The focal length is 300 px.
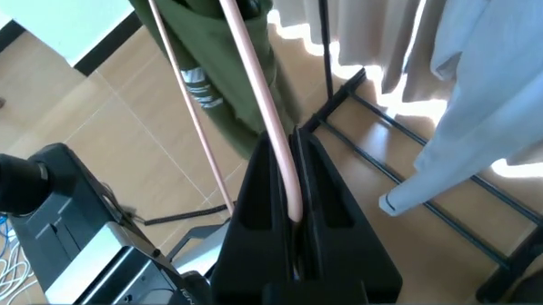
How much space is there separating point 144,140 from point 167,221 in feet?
1.31

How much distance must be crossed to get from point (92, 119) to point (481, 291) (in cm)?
169.9

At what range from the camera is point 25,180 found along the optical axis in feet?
1.38

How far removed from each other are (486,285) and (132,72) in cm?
164.2

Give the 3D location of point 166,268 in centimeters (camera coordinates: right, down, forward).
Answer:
(-14.3, 15.9, 40.4)

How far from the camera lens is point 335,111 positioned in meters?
1.14

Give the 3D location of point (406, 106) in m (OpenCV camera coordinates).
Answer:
(0.477, -0.163, 1.057)

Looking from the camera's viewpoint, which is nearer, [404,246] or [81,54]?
[404,246]

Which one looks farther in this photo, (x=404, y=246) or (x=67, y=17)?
(x=67, y=17)

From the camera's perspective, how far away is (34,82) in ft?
5.58

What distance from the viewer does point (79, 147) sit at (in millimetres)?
1436

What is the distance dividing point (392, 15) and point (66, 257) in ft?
2.99

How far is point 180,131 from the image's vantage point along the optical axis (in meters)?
1.28

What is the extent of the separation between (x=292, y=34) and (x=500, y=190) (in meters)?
0.95

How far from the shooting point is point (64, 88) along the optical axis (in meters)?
1.60

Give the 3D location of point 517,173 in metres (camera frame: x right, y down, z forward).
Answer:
(0.735, 0.064, 0.897)

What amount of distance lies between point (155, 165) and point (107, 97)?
513 mm

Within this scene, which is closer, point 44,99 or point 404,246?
point 404,246

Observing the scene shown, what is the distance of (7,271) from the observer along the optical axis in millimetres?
1246

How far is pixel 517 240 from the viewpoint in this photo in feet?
2.78

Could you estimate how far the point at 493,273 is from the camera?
83.9 centimetres
